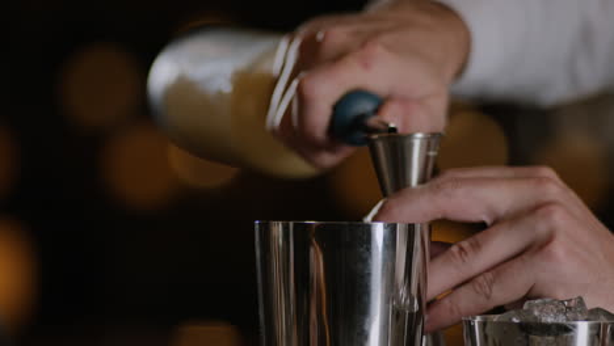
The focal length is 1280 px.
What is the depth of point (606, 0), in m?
0.88
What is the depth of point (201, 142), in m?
0.70
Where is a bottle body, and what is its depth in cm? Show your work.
Location: (222, 98)
Opposite edges: (176, 39), (285, 177)
Span in pixels = sqrt((285 - 176)^2 + (177 - 39)^2) = 176 px
Real span: about 9.3 cm
Distance from the camera = focal length * real span / span in pixels = 1280 * 9.3 / 176 = 67.6 cm
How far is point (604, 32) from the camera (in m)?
0.89
